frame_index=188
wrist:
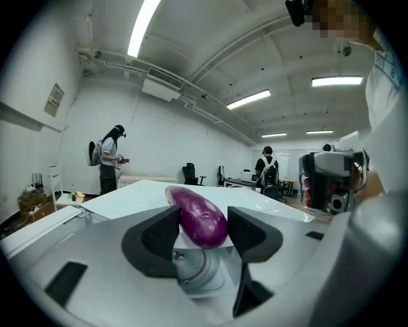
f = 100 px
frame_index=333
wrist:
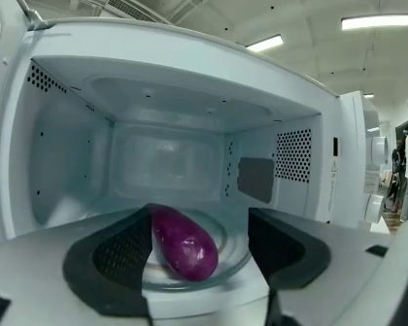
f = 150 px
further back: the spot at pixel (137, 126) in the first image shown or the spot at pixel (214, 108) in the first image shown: The spot at pixel (214, 108) in the first image shown.
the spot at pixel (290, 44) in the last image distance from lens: 2.41 metres.
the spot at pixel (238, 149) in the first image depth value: 4.97 metres.
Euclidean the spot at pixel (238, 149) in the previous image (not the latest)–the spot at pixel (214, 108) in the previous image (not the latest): 2.48 metres.
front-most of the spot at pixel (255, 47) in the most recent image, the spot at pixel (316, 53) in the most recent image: The spot at pixel (255, 47) in the most recent image.
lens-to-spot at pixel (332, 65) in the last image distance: 2.73 metres.
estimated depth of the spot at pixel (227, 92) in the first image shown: 2.79 metres.
